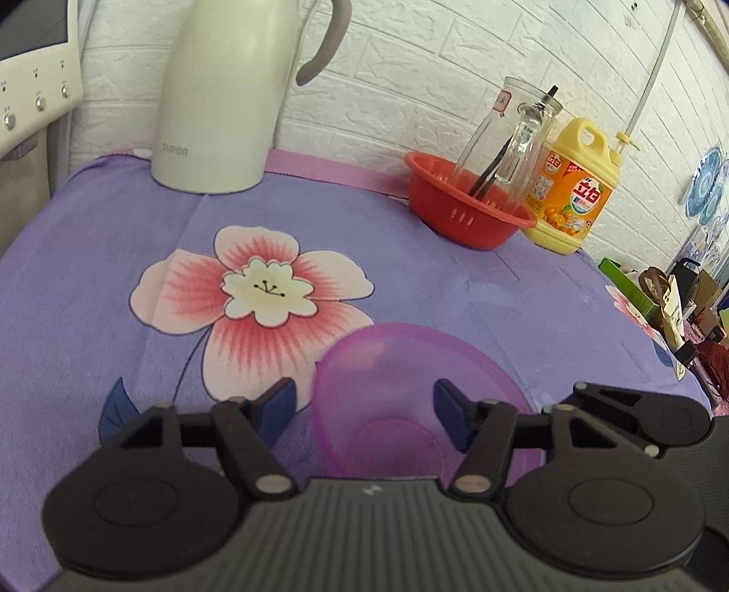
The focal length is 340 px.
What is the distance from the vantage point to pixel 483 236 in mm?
369

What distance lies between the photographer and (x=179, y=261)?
0.651 ft

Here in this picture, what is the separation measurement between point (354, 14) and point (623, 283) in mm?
876

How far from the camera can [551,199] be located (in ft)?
1.55

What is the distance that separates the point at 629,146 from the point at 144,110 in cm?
89.9

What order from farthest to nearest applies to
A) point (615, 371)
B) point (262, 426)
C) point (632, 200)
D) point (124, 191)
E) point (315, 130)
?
point (632, 200), point (315, 130), point (615, 371), point (124, 191), point (262, 426)

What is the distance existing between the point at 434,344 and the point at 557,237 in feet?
1.51

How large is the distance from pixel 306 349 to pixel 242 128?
214 millimetres

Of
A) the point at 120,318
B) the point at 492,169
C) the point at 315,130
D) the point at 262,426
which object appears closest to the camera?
the point at 262,426

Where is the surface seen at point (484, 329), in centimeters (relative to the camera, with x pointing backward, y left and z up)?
(-26.4, -8.8, -2.2)

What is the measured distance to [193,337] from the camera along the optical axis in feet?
0.53

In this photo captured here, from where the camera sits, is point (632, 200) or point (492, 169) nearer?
point (492, 169)

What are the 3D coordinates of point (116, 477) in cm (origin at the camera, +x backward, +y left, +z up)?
(-4.8, 5.4, -3.7)

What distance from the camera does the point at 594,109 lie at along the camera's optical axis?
469 millimetres

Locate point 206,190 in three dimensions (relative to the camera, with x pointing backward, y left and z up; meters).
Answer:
(-0.277, 0.158, 0.104)

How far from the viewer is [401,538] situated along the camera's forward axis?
0.05 m

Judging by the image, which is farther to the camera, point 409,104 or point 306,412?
point 409,104

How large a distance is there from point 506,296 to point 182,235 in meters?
0.30

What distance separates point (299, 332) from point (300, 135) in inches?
12.54

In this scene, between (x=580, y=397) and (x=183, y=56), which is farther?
(x=183, y=56)

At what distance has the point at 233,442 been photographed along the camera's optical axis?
2.87 inches

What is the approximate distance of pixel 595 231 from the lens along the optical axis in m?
0.70

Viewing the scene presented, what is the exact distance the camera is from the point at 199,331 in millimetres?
165
